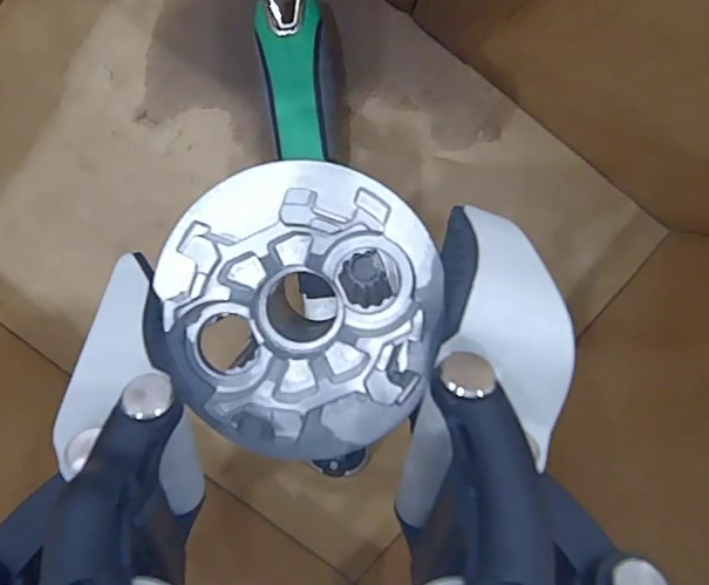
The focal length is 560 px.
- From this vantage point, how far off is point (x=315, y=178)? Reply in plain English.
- Somewhere near 0.110 meters.
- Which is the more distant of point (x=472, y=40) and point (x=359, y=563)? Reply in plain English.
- Point (x=359, y=563) is further away.
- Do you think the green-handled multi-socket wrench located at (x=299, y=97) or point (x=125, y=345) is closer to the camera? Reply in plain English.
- Point (x=125, y=345) is closer.
